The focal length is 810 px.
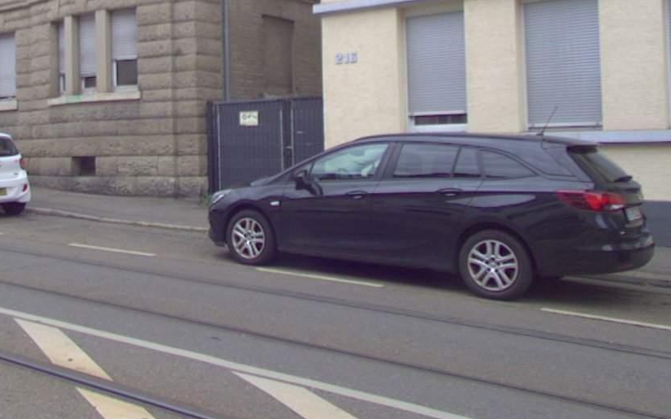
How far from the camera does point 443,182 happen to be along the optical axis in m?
7.91

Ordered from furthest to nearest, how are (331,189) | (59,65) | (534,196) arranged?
(59,65)
(331,189)
(534,196)

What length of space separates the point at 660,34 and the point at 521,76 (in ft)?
5.55

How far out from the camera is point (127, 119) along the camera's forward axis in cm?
1514

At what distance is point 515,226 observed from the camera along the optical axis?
7.68 meters

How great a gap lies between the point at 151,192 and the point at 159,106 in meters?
1.59

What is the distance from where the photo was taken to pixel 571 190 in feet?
24.5

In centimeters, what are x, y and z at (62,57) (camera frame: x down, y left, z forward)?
(-297, 550, 1569)

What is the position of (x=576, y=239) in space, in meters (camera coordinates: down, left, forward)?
(0.21, -1.95, 7.50)

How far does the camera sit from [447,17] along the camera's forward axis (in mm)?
12165

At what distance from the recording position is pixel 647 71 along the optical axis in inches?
428

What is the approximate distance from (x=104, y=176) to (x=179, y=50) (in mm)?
2829

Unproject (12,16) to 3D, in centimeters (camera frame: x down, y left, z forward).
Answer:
(-418, 720, 1703)

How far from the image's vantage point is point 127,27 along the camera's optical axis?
50.0 ft

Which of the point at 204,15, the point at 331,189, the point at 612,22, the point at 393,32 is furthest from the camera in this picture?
the point at 204,15

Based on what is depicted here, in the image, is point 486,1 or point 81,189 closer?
point 486,1

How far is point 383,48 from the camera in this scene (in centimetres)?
1237

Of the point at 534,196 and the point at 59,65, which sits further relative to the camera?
the point at 59,65

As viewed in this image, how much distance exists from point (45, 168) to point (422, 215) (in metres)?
10.9

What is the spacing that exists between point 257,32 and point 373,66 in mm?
4865

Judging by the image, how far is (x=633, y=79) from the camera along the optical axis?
35.8ft

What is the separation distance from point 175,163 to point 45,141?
345 cm

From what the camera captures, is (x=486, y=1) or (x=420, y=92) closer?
(x=486, y=1)
